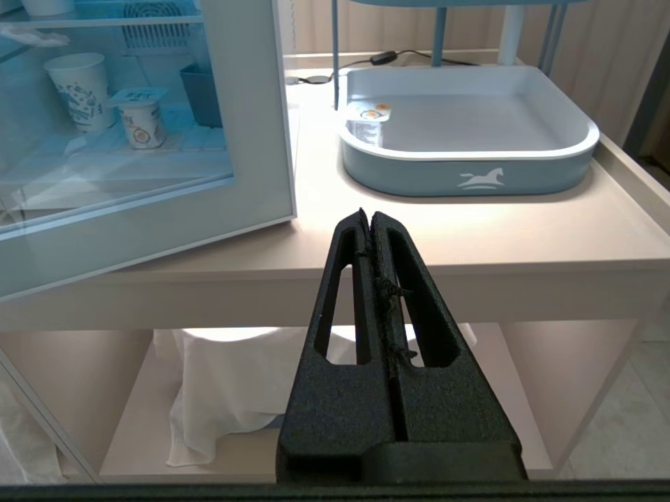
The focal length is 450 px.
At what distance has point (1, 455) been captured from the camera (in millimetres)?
790

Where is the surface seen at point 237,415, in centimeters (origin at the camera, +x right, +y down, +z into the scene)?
(-17.4, 29.3, 80.5)

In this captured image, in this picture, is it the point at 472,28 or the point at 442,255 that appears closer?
the point at 442,255

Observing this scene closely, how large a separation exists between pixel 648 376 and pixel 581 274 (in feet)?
3.885

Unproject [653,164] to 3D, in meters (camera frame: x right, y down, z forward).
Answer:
(1.600, -0.433, 2.280)

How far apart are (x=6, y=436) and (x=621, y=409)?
1.504 metres

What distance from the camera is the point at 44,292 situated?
19.47 inches

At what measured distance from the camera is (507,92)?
2.682 feet

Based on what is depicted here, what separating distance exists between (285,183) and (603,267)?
1.158 feet

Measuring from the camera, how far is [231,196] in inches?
19.35

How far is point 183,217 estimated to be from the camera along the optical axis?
48.0 centimetres

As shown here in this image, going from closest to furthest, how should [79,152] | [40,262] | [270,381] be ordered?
[40,262]
[79,152]
[270,381]

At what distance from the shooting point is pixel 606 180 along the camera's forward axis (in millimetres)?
593

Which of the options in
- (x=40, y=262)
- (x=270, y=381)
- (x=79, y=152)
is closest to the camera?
(x=40, y=262)

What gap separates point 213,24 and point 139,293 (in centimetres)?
28.6

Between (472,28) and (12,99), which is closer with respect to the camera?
(12,99)

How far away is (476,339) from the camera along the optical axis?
101.0cm

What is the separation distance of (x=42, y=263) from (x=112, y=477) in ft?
1.776

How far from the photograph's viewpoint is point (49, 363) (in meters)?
0.681

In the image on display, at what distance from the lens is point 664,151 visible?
2.243 m

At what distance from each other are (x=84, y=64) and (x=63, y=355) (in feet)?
1.452

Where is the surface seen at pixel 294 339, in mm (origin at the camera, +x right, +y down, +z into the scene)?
(-65, 144, 737)

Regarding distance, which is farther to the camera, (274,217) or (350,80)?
(350,80)
